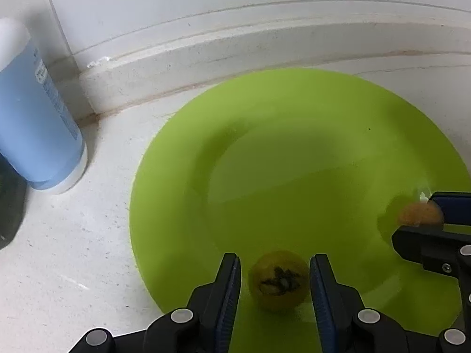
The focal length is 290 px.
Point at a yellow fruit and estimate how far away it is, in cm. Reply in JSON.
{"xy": [279, 277], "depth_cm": 12.2}
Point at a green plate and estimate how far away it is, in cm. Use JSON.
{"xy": [305, 163], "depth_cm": 19.0}
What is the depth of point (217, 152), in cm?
18.9
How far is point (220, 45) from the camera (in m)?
0.22
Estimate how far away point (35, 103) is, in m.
0.12
